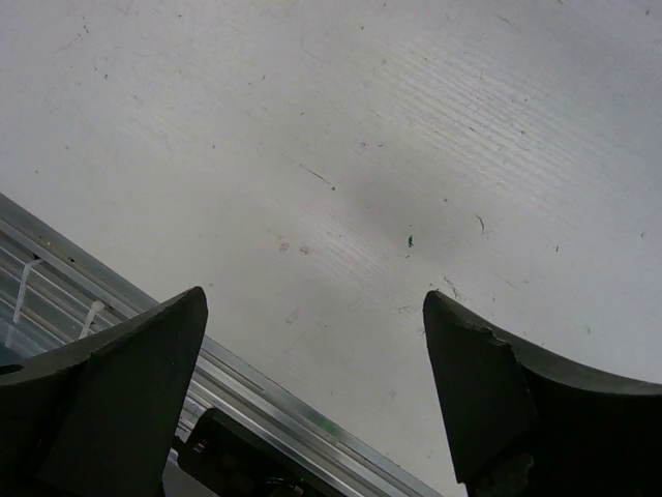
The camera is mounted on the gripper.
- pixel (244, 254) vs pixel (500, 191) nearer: pixel (500, 191)
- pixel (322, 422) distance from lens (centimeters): 32.2
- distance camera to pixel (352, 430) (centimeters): 31.3
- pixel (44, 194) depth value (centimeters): 32.6
